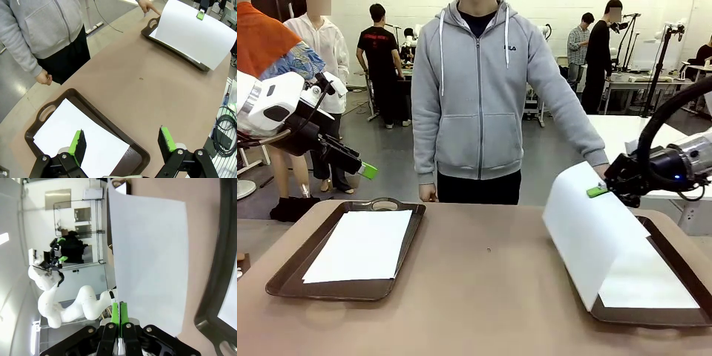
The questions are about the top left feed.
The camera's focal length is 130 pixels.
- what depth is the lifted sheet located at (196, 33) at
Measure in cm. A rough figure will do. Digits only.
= 40
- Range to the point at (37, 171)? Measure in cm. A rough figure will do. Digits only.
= 7
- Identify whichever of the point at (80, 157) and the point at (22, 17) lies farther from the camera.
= point at (22, 17)
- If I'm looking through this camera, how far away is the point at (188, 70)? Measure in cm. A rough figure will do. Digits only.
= 55
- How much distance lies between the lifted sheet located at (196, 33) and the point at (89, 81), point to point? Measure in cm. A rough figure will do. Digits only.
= 46
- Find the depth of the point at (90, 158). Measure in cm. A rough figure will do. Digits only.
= 40
